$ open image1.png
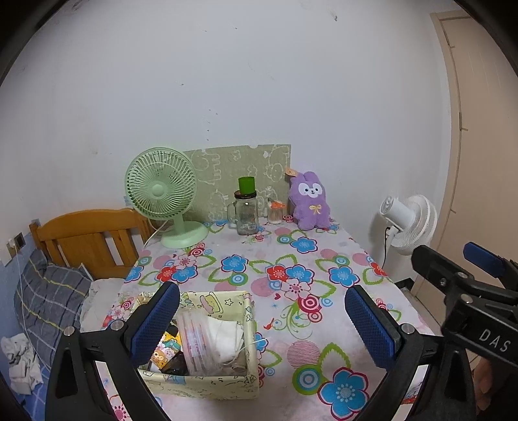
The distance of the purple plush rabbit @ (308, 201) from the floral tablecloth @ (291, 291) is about 35.1 centimetres.
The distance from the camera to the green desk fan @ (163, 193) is 48.1 centimetres.
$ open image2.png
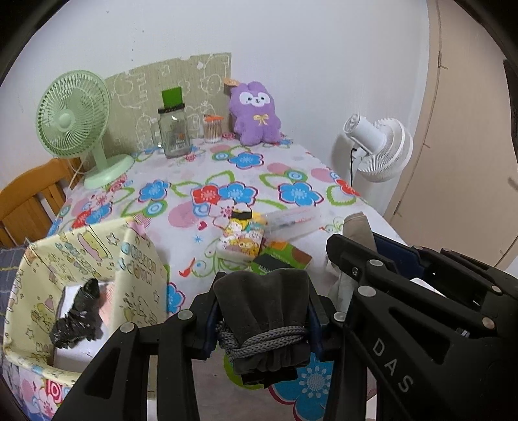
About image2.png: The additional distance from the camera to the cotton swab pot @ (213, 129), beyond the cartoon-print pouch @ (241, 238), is 27.7 centimetres.
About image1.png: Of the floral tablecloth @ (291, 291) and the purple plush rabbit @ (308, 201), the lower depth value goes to the floral tablecloth.
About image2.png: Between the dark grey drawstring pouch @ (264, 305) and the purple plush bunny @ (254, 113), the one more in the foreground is the dark grey drawstring pouch.
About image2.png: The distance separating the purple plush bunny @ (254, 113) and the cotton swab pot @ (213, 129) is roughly 12.9 centimetres.
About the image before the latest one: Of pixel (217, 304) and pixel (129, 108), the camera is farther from pixel (129, 108).
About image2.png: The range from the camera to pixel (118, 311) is 9.7 centimetres.
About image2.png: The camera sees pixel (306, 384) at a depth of 14.0 centimetres.
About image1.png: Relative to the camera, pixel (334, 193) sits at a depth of 80.6 centimetres.
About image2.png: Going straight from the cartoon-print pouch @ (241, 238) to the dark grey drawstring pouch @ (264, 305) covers 16.2 centimetres.
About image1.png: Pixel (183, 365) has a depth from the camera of 22.3 centimetres.
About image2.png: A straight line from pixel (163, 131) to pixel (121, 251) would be 41.0 centimetres long.
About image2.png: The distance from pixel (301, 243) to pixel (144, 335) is 23.1 centimetres.
